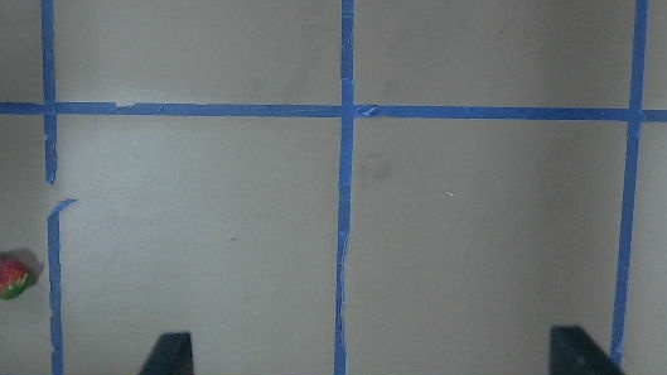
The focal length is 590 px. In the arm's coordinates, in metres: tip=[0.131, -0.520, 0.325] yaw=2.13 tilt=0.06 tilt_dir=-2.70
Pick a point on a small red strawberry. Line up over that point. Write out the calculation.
Small red strawberry: pixel (6, 274)
Going straight down, the gripper lands at: (339, 185)
Error right in the picture ≈ -0.272 m
Error up in the picture ≈ -0.065 m
Picture right, in the arm's axes = (cos(yaw), sin(yaw)) = (cos(2.13), sin(2.13)) = (-0.531, 0.848)
Picture up, in the arm's axes = (-sin(yaw), cos(yaw)) = (-0.848, -0.531)
Move = error right × picture right + error up × picture up = -0.272 × (-0.531, 0.848) + (-0.065) × (-0.848, -0.531) = (0.200, -0.196) m
Goal = tip + move = (0.131, -0.520) + (0.200, -0.196) = (0.331, -0.716) m
Length of the move = √(0.200² + (-0.196)²) = 0.280 m
Lined up before the move (within 0.02 m)? 0.280 ≥ 0.02, so no
